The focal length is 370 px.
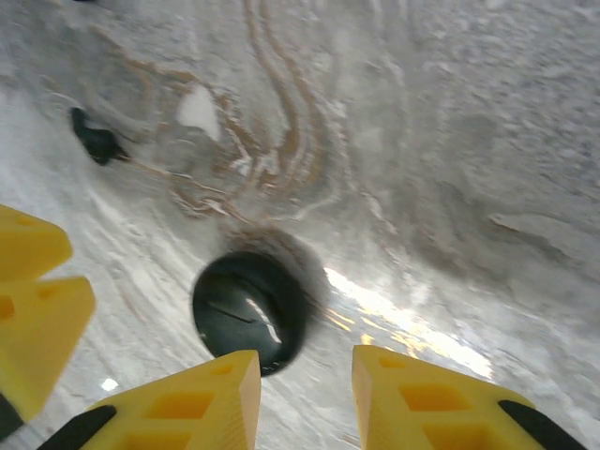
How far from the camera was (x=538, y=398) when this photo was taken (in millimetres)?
111

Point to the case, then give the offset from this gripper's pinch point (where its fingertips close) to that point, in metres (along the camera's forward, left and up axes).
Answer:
(248, 309), offset (0.035, 0.020, 0.006)

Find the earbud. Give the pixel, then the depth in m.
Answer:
[97, 142], 0.159 m

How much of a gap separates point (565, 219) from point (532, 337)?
1.44 inches

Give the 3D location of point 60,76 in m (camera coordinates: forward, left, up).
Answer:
(0.172, 0.115, 0.070)

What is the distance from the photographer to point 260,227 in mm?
142

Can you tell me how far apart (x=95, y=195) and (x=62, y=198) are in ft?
0.095

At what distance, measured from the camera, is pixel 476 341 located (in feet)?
0.377

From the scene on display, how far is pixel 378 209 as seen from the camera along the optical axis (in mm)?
119

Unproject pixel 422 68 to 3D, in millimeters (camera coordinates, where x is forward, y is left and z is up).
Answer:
(103, -34, 44)

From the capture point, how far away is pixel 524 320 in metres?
0.107

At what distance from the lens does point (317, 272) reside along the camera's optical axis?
135 mm

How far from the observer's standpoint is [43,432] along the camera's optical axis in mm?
294

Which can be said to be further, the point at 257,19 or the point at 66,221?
the point at 66,221

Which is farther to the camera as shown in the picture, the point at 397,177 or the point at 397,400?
the point at 397,177

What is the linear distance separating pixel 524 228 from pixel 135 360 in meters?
0.202

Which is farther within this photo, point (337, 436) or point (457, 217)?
point (337, 436)

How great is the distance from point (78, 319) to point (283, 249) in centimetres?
8.0

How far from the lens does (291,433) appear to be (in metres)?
0.163
